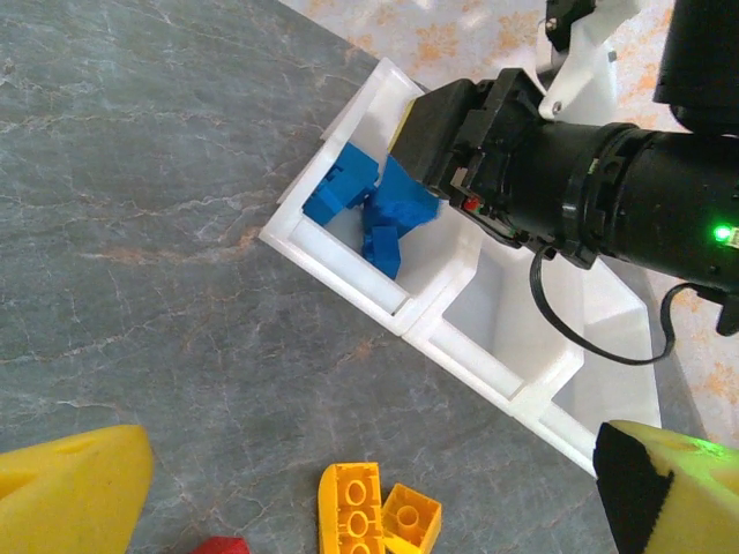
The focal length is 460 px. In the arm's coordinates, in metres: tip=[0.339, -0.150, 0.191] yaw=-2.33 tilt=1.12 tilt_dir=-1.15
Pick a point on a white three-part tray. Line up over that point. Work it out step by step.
White three-part tray: at (346, 271)
Where the gripper would land: (147, 500)
Offset right in the picture: about 0.086 m
Offset up in the picture: about 0.139 m
Picture right, in the arm's axes = (cos(yaw), sin(yaw)) = (cos(-2.33), sin(-2.33)) = (-0.688, -0.725)
Picture up, in the arm's axes = (-sin(yaw), cos(yaw)) = (0.725, -0.688)
Move = offset right * picture right + offset up * picture up = 0.086 * (-0.688, -0.725) + 0.139 * (0.725, -0.688) = (0.042, -0.158) m
Target = tip + move = (0.339, -0.150) + (0.042, -0.158) = (0.381, -0.308) m
Length of the move = sqrt(0.042^2 + (-0.158)^2) = 0.163 m
Lined up before the move (within 0.02 m)? 0.163 >= 0.02, so no
